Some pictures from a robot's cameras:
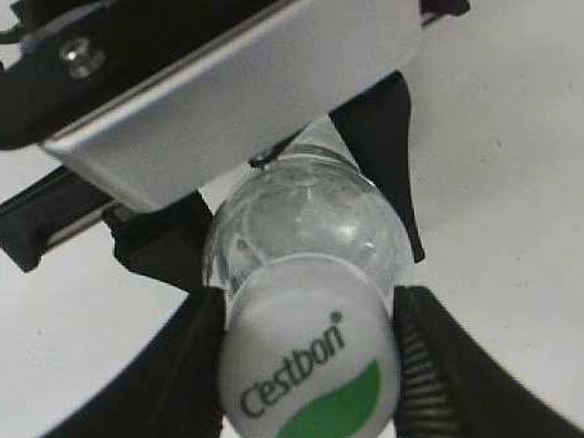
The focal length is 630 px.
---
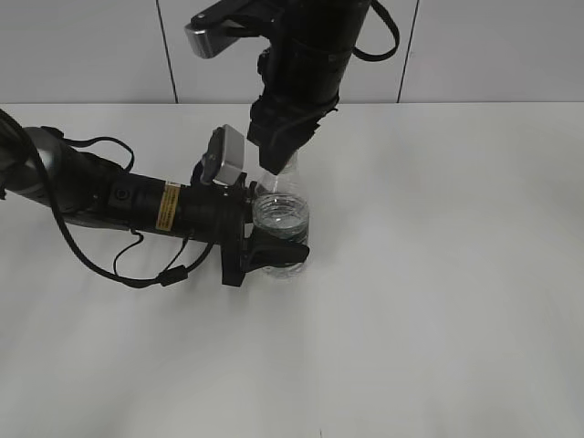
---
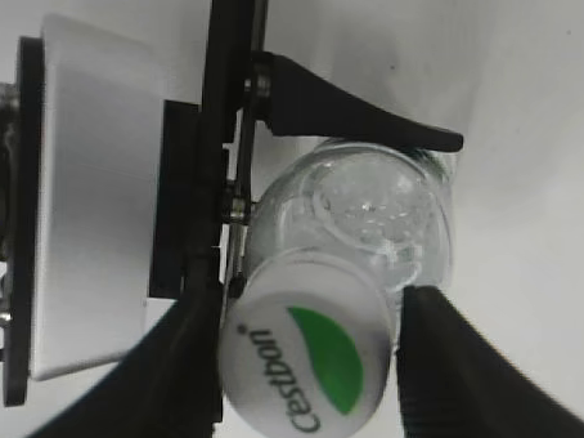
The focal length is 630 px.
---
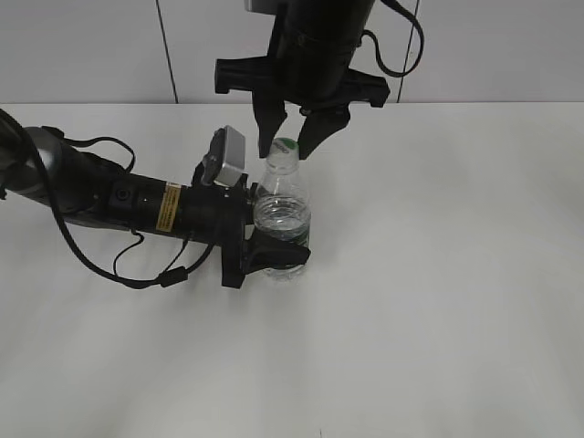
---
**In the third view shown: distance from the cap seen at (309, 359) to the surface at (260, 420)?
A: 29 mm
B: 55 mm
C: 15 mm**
C

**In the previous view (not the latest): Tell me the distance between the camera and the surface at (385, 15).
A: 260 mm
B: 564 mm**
A

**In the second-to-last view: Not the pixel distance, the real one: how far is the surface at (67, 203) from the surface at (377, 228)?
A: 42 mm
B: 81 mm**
B

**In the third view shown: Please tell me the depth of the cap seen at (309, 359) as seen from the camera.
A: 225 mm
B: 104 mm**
B

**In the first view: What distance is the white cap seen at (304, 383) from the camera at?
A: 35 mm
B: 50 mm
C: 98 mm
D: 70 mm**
C

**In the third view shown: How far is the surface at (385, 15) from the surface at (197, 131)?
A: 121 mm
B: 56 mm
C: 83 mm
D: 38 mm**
A

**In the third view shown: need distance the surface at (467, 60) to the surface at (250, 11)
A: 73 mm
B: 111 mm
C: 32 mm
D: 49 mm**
B

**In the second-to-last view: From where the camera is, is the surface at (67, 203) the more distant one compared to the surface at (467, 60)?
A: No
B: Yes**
A

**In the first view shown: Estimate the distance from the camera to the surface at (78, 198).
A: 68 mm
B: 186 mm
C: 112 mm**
B

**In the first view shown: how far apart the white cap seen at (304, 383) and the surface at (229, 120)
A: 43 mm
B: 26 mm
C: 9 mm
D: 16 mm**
A

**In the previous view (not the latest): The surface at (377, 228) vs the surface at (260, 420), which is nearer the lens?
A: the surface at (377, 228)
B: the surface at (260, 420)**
B

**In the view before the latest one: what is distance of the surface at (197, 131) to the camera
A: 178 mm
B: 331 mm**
A

